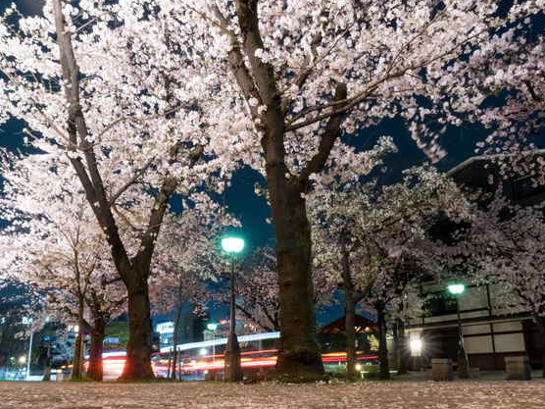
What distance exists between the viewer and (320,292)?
38.6 metres

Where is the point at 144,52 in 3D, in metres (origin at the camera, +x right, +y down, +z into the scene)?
(-5.41, -6.42, 17.78)

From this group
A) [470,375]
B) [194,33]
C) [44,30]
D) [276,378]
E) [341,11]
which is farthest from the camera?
[470,375]

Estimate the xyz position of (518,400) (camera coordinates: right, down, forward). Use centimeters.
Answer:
(317, 253, 559)

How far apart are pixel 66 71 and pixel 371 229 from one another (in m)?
15.9

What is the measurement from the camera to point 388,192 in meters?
25.7

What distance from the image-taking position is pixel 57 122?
54.6 feet

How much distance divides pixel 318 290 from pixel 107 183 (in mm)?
21919

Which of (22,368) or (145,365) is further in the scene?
(22,368)

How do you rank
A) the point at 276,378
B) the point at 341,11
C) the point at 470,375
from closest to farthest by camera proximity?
the point at 276,378 < the point at 341,11 < the point at 470,375

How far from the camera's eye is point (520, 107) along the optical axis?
51.3 ft

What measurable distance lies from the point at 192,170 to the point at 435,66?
9293mm

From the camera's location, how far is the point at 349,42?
1409 centimetres

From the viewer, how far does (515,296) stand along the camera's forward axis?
96.1 ft

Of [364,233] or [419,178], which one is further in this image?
[419,178]

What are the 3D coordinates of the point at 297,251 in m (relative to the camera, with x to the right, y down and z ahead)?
(0.60, 1.13, 10.24)

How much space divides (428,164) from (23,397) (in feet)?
75.2

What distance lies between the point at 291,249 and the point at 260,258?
3441 centimetres

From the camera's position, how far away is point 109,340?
74.7m

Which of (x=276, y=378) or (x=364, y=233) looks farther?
(x=364, y=233)

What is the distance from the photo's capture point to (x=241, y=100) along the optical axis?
1789 centimetres

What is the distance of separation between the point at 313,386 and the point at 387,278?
2160 centimetres

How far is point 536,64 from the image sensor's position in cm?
1433
